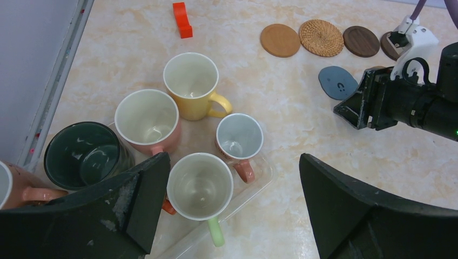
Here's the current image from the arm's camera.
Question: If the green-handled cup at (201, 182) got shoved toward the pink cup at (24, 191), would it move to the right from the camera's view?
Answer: No.

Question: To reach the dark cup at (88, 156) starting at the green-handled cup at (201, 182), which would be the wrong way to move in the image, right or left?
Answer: Right.

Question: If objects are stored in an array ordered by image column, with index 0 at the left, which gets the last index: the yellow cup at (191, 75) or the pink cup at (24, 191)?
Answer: The yellow cup.

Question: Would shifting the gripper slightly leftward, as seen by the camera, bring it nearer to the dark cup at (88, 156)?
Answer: Yes.

